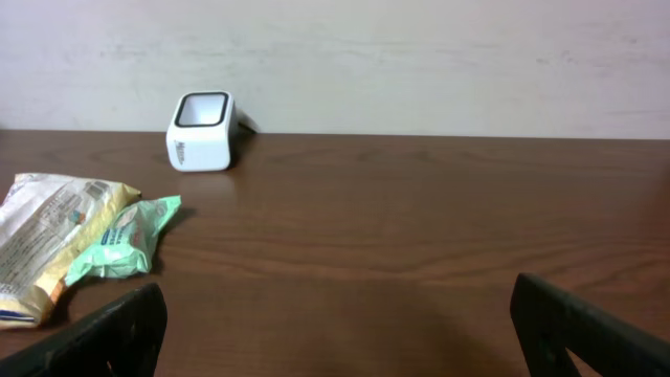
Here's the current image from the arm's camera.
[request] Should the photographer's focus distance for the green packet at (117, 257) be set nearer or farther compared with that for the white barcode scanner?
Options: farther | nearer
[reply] nearer
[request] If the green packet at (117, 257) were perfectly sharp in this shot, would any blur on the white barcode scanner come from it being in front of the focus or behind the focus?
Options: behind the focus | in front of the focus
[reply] behind the focus
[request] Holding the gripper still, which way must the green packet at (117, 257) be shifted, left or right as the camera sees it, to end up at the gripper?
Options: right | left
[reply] right
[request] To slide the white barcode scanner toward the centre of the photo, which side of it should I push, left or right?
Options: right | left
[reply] left
